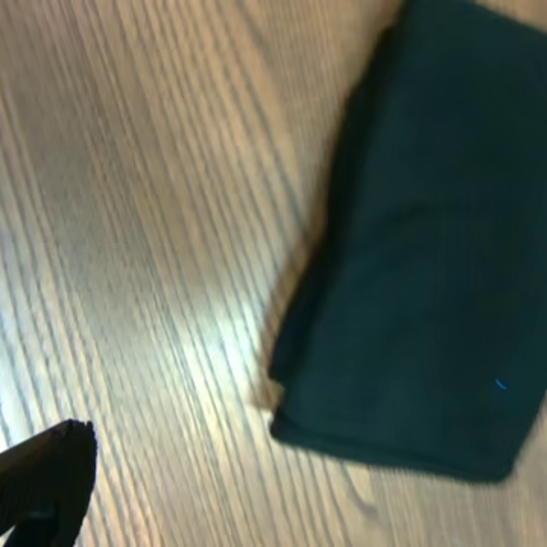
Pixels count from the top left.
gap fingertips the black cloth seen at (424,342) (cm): 15
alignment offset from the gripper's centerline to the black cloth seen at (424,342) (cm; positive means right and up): [5, -6]
